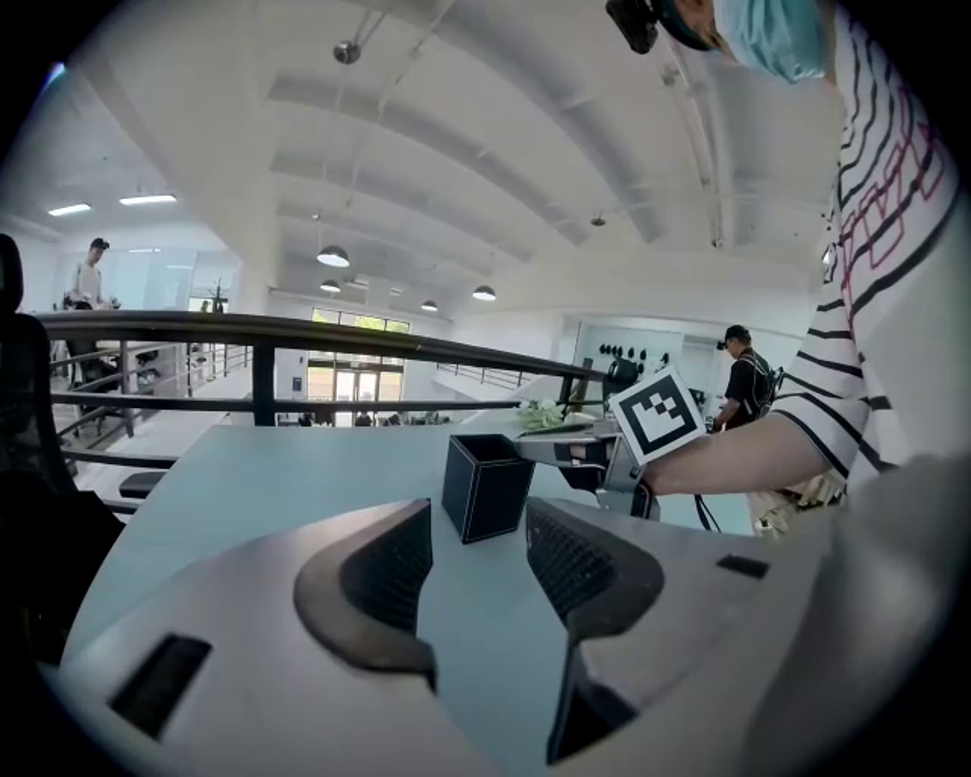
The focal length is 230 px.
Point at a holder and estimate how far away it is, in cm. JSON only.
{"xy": [487, 487], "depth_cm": 26.1}
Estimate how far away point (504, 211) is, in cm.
387.8
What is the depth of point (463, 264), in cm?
563.6
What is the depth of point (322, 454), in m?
0.41
